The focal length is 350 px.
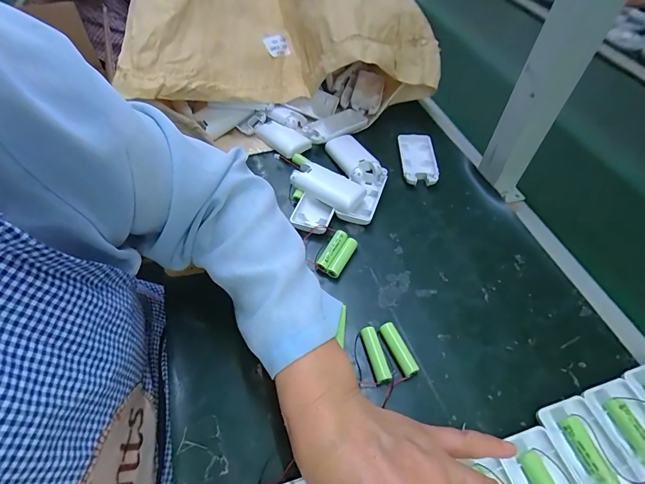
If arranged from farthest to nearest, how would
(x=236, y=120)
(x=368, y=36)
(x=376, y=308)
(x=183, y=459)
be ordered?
1. (x=236, y=120)
2. (x=368, y=36)
3. (x=376, y=308)
4. (x=183, y=459)

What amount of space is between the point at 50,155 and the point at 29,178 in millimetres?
16

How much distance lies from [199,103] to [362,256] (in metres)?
0.315

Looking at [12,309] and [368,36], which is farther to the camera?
[368,36]

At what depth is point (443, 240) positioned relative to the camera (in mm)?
408

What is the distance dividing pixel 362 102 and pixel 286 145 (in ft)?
0.477

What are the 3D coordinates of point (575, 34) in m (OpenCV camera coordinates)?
(0.213, -0.175, 0.296)

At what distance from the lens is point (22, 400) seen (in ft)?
0.535

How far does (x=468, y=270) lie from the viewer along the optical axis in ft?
1.262

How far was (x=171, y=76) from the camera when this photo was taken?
0.418 m

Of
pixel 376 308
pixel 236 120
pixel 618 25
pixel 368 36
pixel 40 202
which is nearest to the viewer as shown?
pixel 40 202

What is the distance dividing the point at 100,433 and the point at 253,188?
0.198 meters

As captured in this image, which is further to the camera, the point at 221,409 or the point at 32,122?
the point at 221,409

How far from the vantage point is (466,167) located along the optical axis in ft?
1.555

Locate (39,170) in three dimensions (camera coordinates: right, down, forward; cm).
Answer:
(-14.6, -3.7, 18.1)

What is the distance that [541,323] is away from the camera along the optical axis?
34.5cm

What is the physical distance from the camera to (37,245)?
0.167 m

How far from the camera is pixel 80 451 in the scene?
0.624 feet

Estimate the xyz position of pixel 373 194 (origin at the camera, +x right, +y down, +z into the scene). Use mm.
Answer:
(64, -60, 443)

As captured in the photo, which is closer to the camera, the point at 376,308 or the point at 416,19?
the point at 376,308

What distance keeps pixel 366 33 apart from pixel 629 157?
541 mm

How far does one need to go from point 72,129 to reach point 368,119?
415mm

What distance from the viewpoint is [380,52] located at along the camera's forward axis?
448 millimetres
